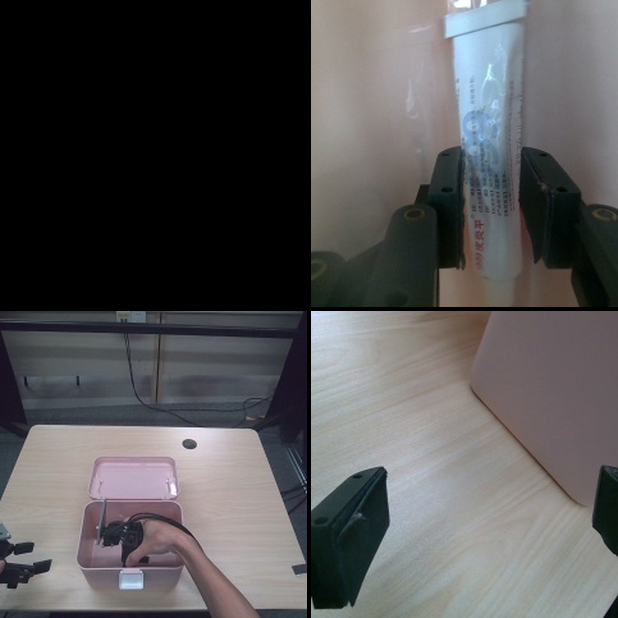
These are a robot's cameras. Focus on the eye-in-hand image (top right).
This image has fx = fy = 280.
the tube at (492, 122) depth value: 90 mm
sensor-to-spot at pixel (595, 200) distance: 117 mm
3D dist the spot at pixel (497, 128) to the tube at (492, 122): 3 mm
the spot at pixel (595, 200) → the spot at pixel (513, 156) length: 50 mm
